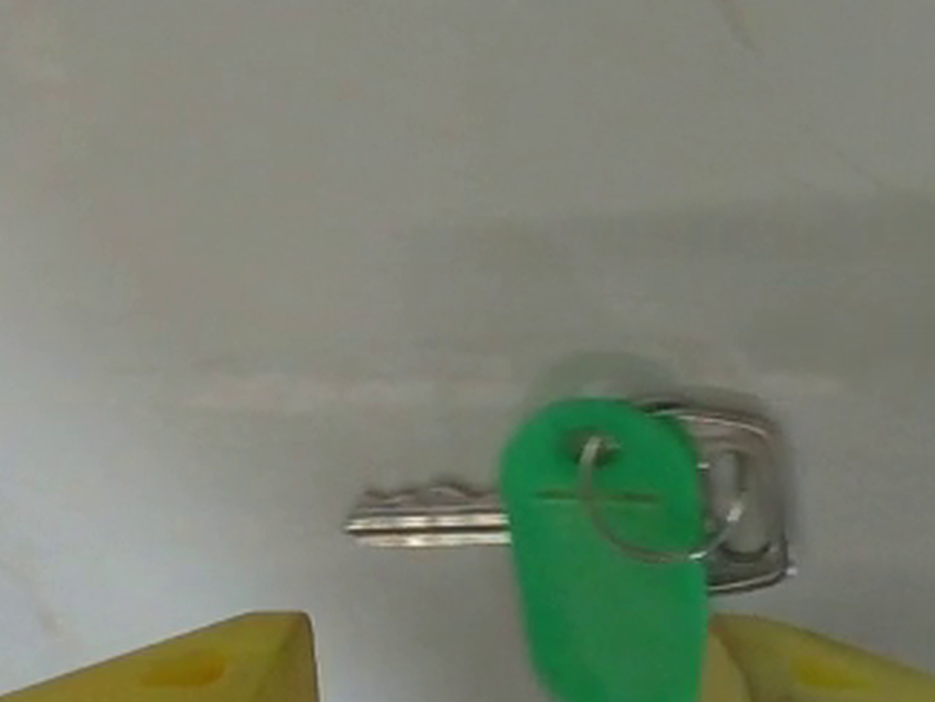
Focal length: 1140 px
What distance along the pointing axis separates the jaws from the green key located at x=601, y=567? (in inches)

1.2 inches

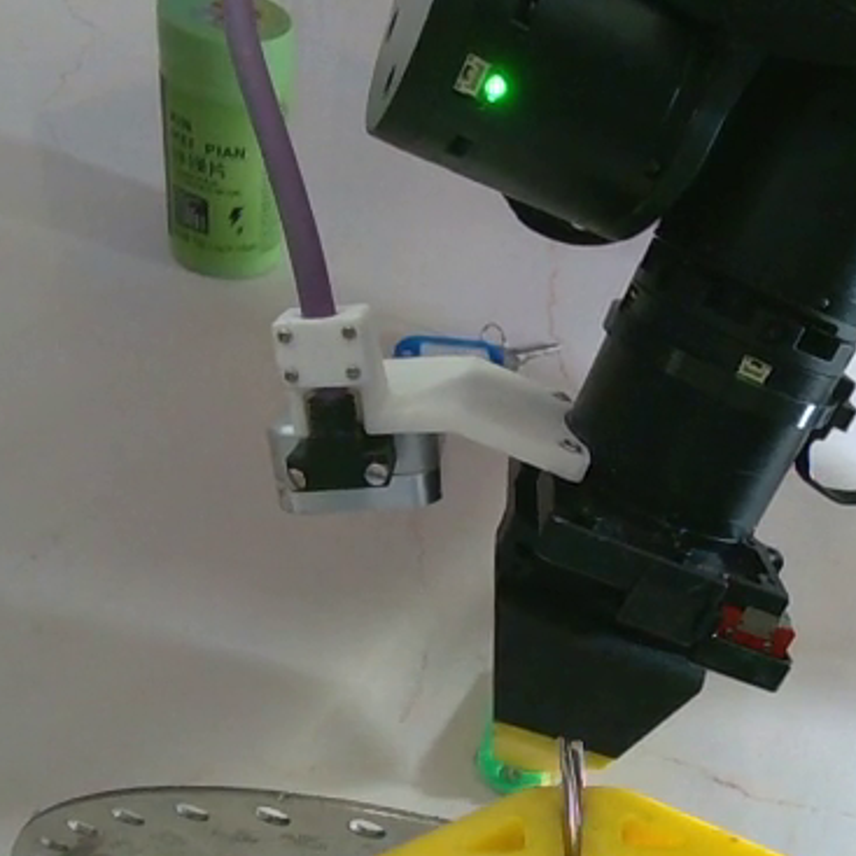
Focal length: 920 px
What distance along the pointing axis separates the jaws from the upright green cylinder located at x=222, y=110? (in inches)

12.2 inches

